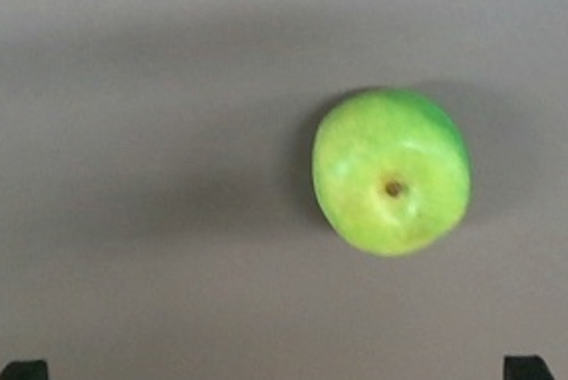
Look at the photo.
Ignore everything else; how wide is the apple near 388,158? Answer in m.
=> 0.075 m
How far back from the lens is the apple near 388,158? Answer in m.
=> 0.359 m
